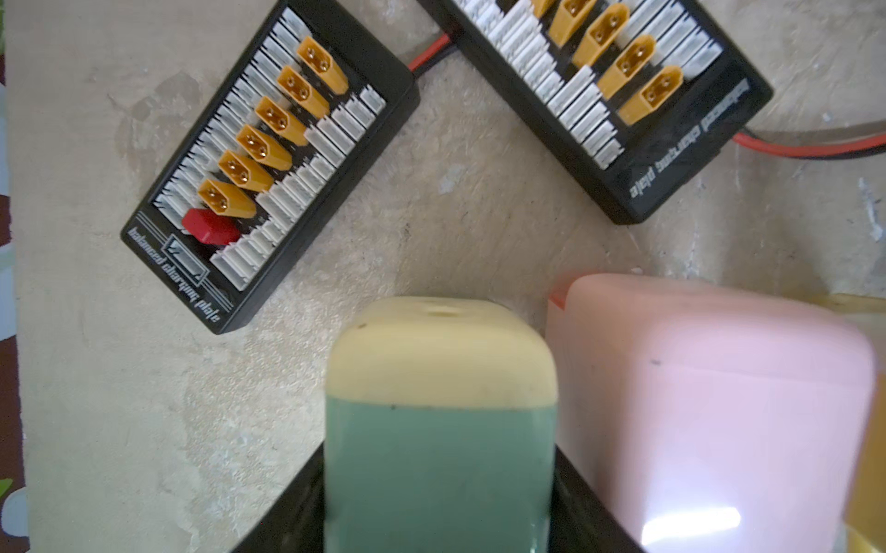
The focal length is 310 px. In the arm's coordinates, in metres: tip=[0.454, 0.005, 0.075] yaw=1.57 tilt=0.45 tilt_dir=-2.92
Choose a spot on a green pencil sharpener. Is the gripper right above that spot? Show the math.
Green pencil sharpener: pixel (438, 431)
Where the gripper would land: (440, 446)
Gap right in the picture ≈ 0.003 m
Gap up in the picture ≈ 0.021 m
Picture right, in the arm's axes = (cos(yaw), sin(yaw)) = (cos(1.57), sin(1.57)) = (0.001, 1.000)
Picture up, in the arm's axes = (-sin(yaw), cos(yaw)) = (-1.000, 0.001)
Move = gap right × picture right + gap up × picture up = 0.003 × (0.001, 1.000) + 0.021 × (-1.000, 0.001) = (-0.021, 0.003) m
Goal = tip + move = (0.454, 0.005) + (-0.021, 0.003) = (0.433, 0.008) m
Distance to move = √((-0.021)² + 0.003²) = 0.021 m
Lined up (within 0.02 m)? 0.021 ≥ 0.02, so no
